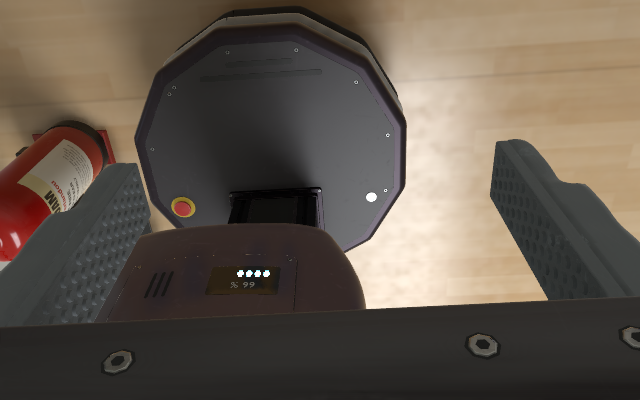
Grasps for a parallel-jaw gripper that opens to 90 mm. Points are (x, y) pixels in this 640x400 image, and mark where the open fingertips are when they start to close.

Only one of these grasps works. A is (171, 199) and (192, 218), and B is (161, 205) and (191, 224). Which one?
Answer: A

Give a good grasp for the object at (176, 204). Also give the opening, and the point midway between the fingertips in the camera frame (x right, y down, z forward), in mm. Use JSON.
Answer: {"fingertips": [[168, 202], [196, 213]], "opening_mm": 59, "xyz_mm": [-273, 16, 1017]}

